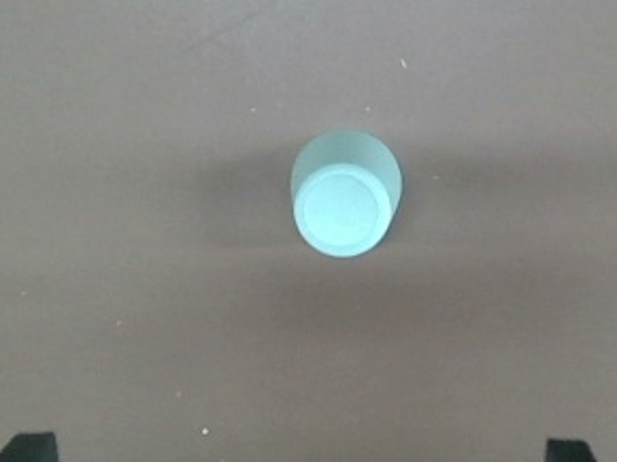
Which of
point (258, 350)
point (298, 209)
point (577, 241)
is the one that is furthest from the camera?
point (258, 350)

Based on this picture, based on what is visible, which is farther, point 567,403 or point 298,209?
point 567,403

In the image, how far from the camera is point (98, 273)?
590mm

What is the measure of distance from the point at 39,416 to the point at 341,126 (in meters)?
0.30

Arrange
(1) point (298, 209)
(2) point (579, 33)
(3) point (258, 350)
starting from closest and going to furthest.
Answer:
(1) point (298, 209) < (2) point (579, 33) < (3) point (258, 350)

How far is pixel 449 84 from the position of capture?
1.769 ft

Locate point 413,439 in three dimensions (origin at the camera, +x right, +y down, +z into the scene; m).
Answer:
(0.077, 0.149, 0.604)

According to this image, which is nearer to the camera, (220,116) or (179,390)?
(220,116)

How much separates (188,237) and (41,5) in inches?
7.20

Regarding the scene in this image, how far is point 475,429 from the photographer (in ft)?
1.97

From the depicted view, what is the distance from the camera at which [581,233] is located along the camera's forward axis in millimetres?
558

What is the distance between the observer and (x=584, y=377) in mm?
584

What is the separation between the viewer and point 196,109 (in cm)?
55.6

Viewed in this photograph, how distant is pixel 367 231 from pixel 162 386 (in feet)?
0.71

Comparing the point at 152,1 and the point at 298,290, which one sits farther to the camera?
the point at 298,290

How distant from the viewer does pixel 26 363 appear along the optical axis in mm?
610

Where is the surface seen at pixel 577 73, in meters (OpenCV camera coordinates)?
(0.179, -0.105, 0.531)

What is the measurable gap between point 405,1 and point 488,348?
0.813 feet

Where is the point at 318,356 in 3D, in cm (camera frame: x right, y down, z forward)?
(0.8, 8.8, 59.4)

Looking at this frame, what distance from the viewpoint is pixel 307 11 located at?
0.53 m

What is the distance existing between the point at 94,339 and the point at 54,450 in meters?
0.45

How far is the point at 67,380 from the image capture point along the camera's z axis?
611 mm

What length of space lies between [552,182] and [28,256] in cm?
36.5
